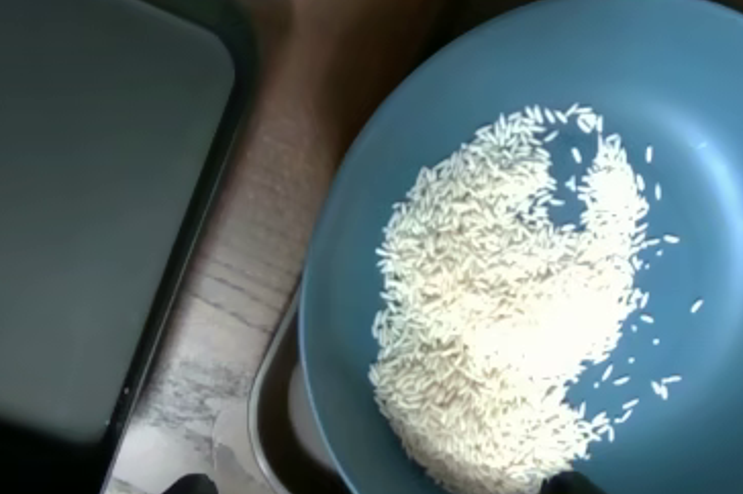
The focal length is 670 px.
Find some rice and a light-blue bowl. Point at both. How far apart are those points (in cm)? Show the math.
Rice: pixel (511, 294), depth ≈ 24.9 cm
Light-blue bowl: pixel (701, 86), depth ≈ 22.9 cm
Gap across the image ≈ 9.6 cm
Depth gap = 24.9 - 22.9 = 2.0 cm
Total distance = √(gap across the image² + depth gap²) = √(9.6² + 2.0²) = 9.8 cm
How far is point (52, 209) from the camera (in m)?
0.229
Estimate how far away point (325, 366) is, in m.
0.216
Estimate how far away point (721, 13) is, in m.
0.199
